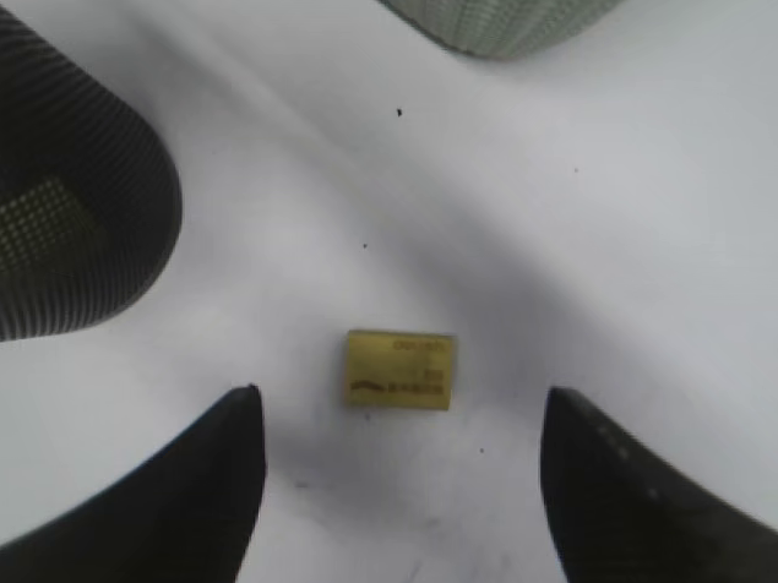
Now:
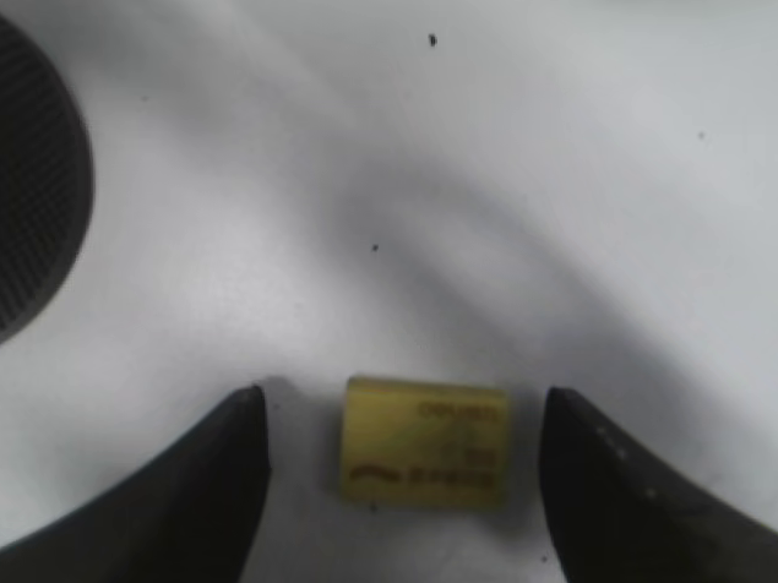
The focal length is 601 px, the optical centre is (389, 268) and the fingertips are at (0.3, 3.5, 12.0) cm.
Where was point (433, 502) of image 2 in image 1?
[404, 404]
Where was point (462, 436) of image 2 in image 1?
[422, 361]
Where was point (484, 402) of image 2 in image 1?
[436, 340]
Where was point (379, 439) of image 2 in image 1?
[368, 364]
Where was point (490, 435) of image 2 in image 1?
[440, 360]
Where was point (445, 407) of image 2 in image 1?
[410, 343]
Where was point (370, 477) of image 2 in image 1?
[364, 388]
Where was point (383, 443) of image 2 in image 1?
[371, 367]
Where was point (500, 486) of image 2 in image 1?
[447, 393]
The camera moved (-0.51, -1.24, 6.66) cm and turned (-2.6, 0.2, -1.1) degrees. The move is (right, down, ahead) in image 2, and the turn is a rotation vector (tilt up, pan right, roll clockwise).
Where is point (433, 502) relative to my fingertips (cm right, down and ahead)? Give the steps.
In image 1: (404, 404)
Lens distortion: small
With the camera's turn undone = (404, 404) rotated by (2.6, -0.2, 1.1) degrees = (399, 376)
Disparity in y = 376 - 502 = -126 px
Pixels from centre = 376 - 268 = 108 px
Depth = (focal length * move down - pixels from centre * move ahead) / disparity = (601 * (-1.24) - 108 * 6.66) / (-126) = (-745.24 - 719.28) / (-126) = -1464.52 / (-126) = 11.6 cm
Right of the camera = (x - centre x) * depth / focal length = (433 - 389) * 11.6 / 601 = 0.8 cm
Down from the camera = (y - centre y) * depth / focal length = (502 - 268) * 11.6 / 601 = 4.5 cm
Offset = (right, down, depth) - fingertips = (0.8, 4.5, 11.6) - (0.3, 3.5, 12.0) = (0.5, 1.0, -0.4) cm
Between the fingers? yes
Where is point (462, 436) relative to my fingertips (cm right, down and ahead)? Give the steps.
In image 1: (422, 361)
Lens distortion: small
With the camera's turn undone = (422, 361) rotated by (2.6, -0.2, 1.1) degrees = (418, 334)
Disparity in y = 334 - 436 = -102 px
Pixels from centre = 334 - 268 = 66 px
Depth = (focal length * move down - pixels from centre * move ahead) / disparity = (601 * (-1.24) - 66 * 6.66) / (-102) = (-745.24 - 439.56) / (-102) = -1184.8 / (-102) = 11.6 cm
Right of the camera = (x - centre x) * depth / focal length = (462 - 389) * 11.6 / 601 = 1.4 cm
Down from the camera = (y - centre y) * depth / focal length = (436 - 268) * 11.6 / 601 = 3.2 cm
Offset = (right, down, depth) - fingertips = (1.4, 3.2, 11.6) - (0.3, 3.5, 12.0) = (1.1, -0.3, -0.4) cm
Between the fingers? yes
